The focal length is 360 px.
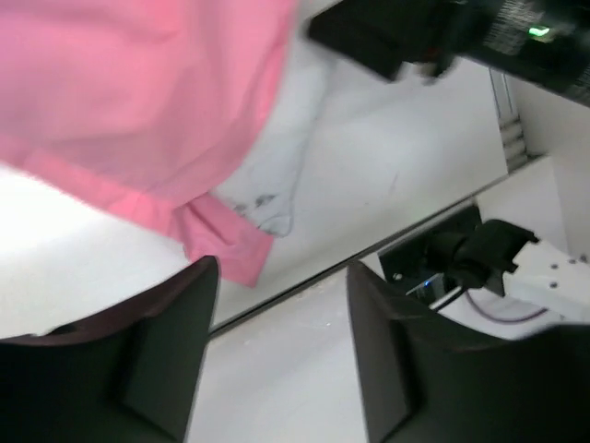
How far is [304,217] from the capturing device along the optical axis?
1.561 ft

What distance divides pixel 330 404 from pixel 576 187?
551 millimetres

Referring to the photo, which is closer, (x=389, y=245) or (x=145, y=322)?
(x=145, y=322)

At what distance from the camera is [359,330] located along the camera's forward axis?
115mm

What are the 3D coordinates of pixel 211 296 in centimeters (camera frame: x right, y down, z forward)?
(-3.1, 2.7, 13.5)

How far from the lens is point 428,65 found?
0.772ft

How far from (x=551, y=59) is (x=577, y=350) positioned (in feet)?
0.813

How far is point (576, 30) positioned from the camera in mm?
204

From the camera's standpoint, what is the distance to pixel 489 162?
59.3 cm

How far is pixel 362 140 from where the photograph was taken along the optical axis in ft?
1.631

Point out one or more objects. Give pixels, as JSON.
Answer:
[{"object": "pillowcase", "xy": [138, 101]}]

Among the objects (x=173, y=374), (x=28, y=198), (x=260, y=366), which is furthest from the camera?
(x=260, y=366)

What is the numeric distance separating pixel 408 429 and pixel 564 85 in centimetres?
23.8

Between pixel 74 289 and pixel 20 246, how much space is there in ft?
0.215

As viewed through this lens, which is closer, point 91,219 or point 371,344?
point 371,344

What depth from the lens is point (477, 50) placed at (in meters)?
0.231

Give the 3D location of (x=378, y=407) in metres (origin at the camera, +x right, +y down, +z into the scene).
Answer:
(0.021, 0.046, 0.091)

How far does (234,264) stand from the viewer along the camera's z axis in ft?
1.446
